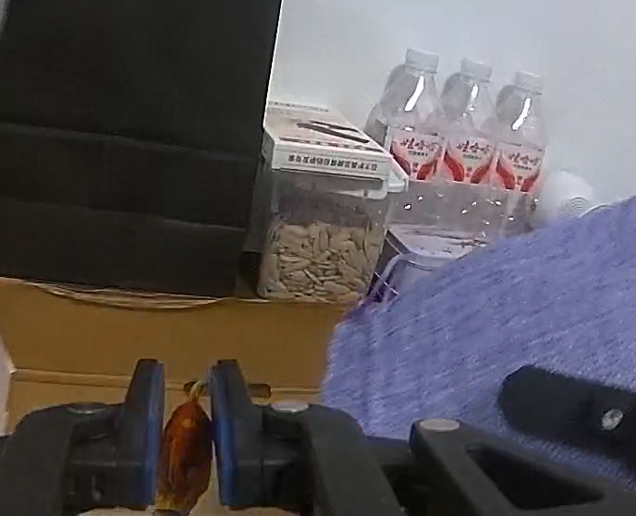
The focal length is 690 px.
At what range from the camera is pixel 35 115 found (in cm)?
49.7

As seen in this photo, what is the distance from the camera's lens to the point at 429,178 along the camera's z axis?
66.5 centimetres

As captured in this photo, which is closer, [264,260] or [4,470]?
[4,470]

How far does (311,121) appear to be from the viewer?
59.3cm

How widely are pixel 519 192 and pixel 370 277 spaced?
211 millimetres

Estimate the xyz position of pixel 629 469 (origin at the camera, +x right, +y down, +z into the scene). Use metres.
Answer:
(0.086, 0.057, 0.168)

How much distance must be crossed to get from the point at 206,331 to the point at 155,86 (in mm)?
203

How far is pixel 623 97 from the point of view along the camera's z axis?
74.6 centimetres

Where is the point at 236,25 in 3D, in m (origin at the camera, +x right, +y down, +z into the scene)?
(-0.059, -0.176, 0.501)

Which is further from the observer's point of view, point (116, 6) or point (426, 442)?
point (116, 6)

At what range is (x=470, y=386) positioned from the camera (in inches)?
8.43

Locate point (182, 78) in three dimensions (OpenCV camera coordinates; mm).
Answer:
(-102, -138, 510)

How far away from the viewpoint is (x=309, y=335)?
0.451 m

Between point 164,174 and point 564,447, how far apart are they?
41.7 cm

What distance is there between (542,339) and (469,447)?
0.127 metres

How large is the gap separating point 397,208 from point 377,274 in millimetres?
72

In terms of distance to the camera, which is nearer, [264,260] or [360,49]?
[264,260]

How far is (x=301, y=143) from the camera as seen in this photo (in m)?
0.514

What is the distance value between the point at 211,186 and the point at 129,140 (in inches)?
2.93

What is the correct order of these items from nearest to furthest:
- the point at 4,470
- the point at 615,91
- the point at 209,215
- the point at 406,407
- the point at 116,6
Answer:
the point at 4,470 → the point at 406,407 → the point at 116,6 → the point at 209,215 → the point at 615,91

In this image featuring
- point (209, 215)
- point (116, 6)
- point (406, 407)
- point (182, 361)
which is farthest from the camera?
point (209, 215)

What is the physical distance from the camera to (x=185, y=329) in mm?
423

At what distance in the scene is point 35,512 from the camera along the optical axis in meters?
0.067
